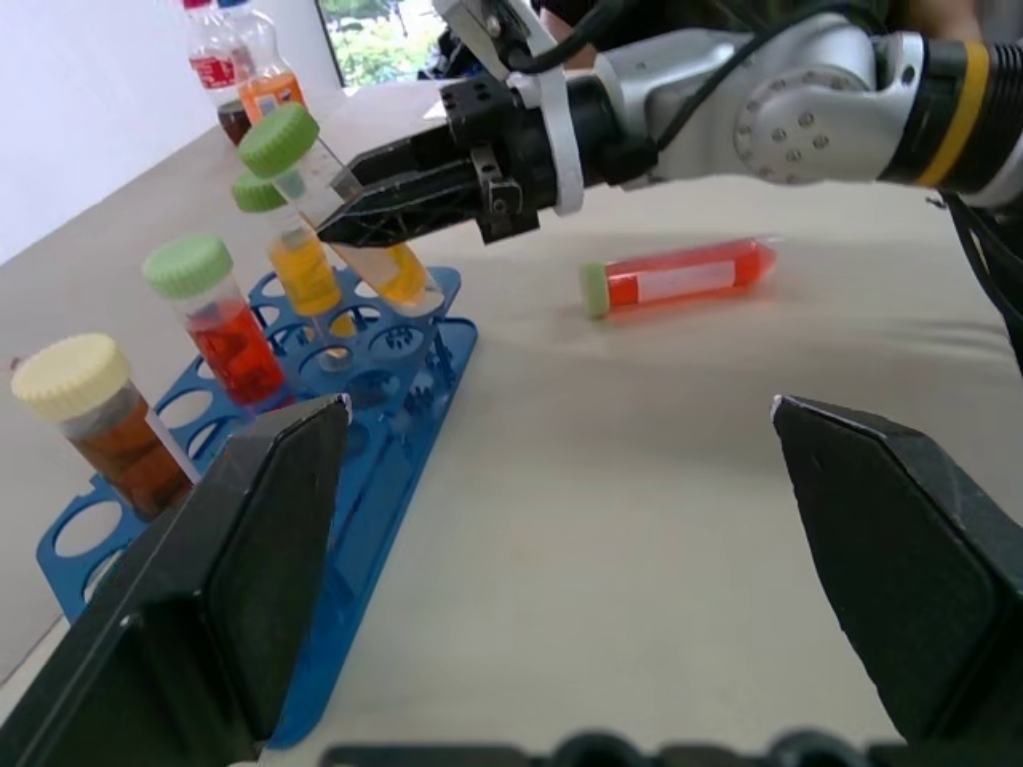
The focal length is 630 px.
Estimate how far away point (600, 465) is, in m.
0.29
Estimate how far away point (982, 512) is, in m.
0.07
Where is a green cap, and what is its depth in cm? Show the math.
Position in the image: (186, 267)
Edges: (151, 285), (226, 247)
Size in the image = sqrt((226 - 151)**2 + (285 - 247)**2) = 84 px
Real size ~ 3.3 cm
Depth = focal length * real size / size in the image = 630 * 3.3 / 84 = 24.8 cm
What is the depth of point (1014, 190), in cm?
24.3
